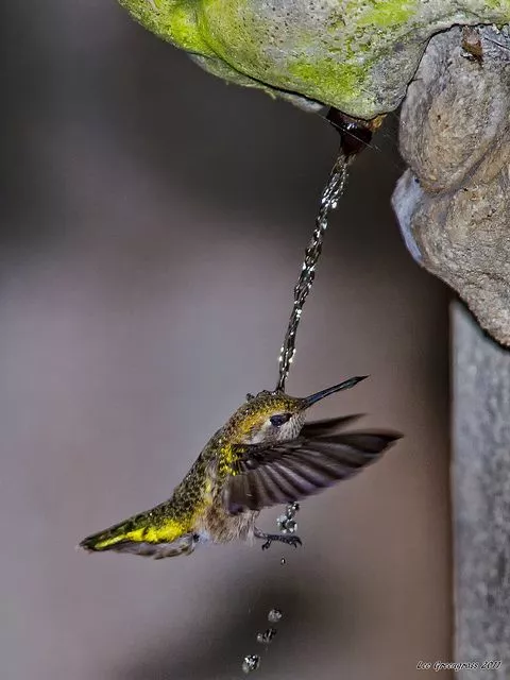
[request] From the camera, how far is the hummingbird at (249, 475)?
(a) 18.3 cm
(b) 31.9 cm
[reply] b
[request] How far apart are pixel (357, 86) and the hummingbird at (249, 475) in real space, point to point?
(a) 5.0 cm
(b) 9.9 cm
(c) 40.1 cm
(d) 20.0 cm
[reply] b
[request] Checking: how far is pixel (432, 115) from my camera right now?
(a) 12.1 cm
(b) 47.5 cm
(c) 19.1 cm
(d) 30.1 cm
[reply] d
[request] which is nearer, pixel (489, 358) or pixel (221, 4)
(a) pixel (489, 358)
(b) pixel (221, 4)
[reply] b
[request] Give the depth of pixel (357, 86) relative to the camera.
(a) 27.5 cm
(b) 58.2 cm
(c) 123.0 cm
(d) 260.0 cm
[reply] a
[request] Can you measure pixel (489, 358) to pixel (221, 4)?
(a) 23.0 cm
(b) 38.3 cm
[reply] a
